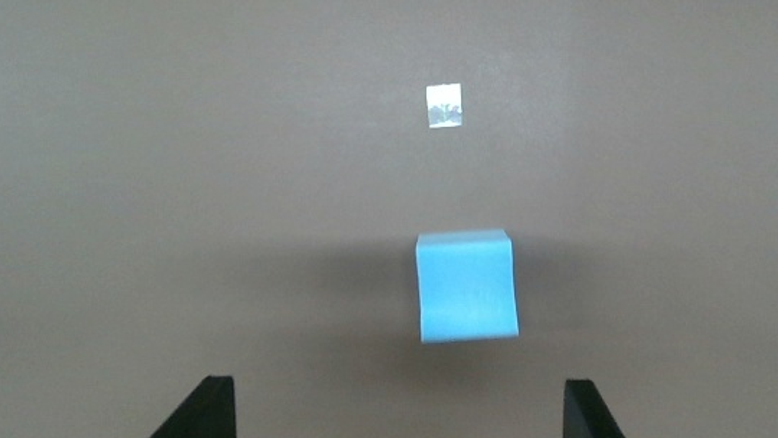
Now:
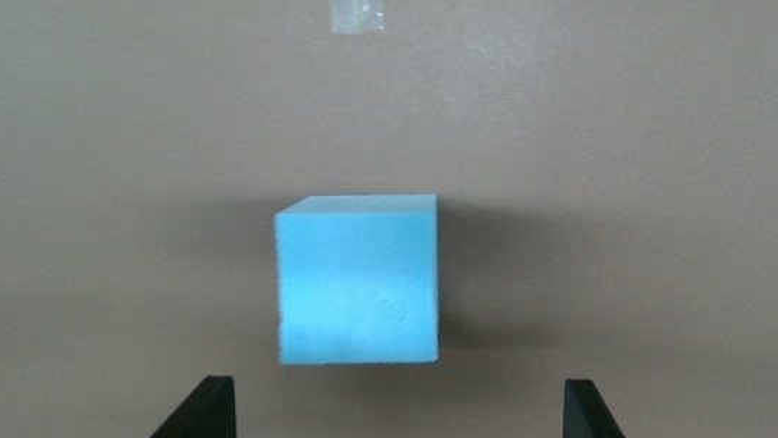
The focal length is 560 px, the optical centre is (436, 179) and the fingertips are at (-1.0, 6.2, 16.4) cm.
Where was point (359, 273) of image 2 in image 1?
[465, 281]
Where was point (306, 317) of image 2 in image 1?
[436, 309]
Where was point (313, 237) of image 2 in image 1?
[438, 259]
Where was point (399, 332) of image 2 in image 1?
[495, 317]
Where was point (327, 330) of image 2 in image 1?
[449, 317]
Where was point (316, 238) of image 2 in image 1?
[439, 260]
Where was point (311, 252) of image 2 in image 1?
[437, 269]
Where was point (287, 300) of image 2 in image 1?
[424, 299]
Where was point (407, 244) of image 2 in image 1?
[494, 262]
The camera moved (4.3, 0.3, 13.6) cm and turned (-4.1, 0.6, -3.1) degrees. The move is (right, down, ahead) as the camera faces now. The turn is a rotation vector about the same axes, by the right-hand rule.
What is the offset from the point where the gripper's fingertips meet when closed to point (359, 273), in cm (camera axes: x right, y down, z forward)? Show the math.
Same point in image 1: (465, 281)
Lens distortion: small
Corrected for the turn = (465, 281) rotated by (4.1, -0.6, 3.1) degrees = (454, 241)
Shift in x = 454 - 359 = 95 px
Pixels from centre = 454 - 436 = 18 px
Depth = (focal length · move right - pixels from centre · move ahead) / shift = (560 · 4.3 - 18 · 13.6) / 95 = (2408 - 244.8) / 95 = 2163.2 / 95 = 22.8 cm
Right of the camera = (x - centre x) · depth / focal length = (359 - 436) · 22.8 / 560 = -3.1 cm
Down from the camera = (y - centre y) · depth / focal length = (273 - 179) · 22.8 / 560 = 3.8 cm
Offset = (right, down, depth) - fingertips = (-3.1, 3.8, 22.8) - (-1.0, 6.2, 16.4) = (-2.1, -2.4, 6.4) cm
If I closed now, would that point be between the fingertips? no
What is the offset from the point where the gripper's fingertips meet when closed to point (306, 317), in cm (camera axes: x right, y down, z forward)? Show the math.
Same point in image 1: (436, 309)
Lens distortion: small
Corrected for the turn = (436, 309) rotated by (4.1, -0.6, 3.1) degrees = (424, 267)
Shift in x = 424 - 306 = 118 px
Pixels from centre = 424 - 436 = -12 px
Depth = (focal length · move right - pixels from centre · move ahead) / shift = (560 · 4.3 - (-12) · 13.6) / 118 = (2408 - (-163.2)) / 118 = 2571.2 / 118 = 21.8 cm
Right of the camera = (x - centre x) · depth / focal length = (306 - 436) · 21.8 / 560 = -5.1 cm
Down from the camera = (y - centre y) · depth / focal length = (317 - 179) · 21.8 / 560 = 5.4 cm
Offset = (right, down, depth) - fingertips = (-5.1, 5.4, 21.8) - (-1.0, 6.2, 16.4) = (-4.1, -0.8, 5.4) cm
If I closed now, would that point be between the fingertips? no
